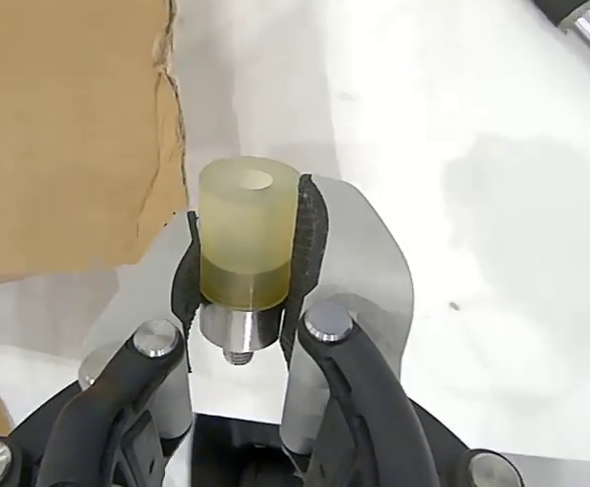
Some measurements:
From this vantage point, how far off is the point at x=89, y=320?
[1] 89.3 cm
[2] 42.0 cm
2
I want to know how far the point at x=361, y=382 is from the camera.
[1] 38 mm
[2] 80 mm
2
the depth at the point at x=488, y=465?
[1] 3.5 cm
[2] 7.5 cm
2
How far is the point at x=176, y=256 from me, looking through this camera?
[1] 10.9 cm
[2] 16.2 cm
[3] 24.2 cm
1
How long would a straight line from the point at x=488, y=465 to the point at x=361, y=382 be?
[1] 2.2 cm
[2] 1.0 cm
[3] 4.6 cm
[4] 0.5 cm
1
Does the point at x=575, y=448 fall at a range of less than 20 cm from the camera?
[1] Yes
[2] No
2
